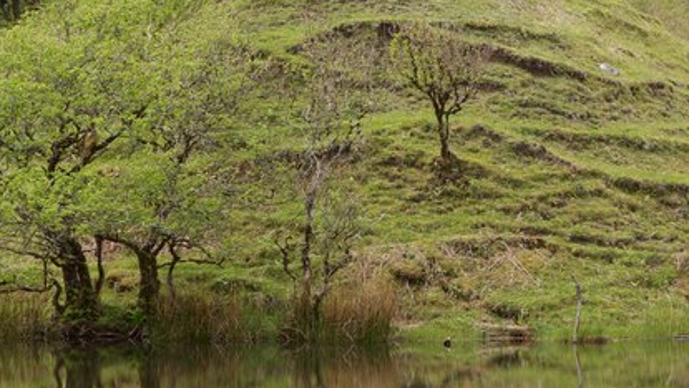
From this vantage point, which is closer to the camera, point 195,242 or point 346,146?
point 195,242

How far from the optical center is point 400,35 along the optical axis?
2069 inches

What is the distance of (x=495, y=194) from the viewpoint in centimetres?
4722

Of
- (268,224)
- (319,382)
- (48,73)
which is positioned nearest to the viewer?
(319,382)

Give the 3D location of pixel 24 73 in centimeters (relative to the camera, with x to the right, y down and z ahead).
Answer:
(-896, -338, 3828)

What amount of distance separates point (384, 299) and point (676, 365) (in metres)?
8.18

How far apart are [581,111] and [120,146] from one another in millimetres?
18701

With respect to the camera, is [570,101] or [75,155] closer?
[75,155]

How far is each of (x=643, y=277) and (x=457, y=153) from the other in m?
8.06

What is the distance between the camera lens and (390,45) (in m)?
52.6

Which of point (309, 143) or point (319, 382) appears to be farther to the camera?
point (309, 143)

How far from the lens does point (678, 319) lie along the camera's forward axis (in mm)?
41650

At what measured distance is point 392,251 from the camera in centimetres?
4348

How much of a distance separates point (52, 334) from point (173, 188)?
569 cm

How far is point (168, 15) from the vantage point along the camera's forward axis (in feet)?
150

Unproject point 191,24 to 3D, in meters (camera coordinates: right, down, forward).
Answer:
(-5.11, -5.71, 46.40)

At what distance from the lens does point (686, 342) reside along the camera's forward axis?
40510mm

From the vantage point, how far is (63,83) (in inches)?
1511

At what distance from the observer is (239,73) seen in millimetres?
41843

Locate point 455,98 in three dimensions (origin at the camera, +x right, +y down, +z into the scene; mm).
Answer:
(3875, -3369, 49896)

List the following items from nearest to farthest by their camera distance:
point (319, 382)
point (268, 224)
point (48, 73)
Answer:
point (319, 382), point (48, 73), point (268, 224)

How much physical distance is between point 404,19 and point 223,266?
604 inches

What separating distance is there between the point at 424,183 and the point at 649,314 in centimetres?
895
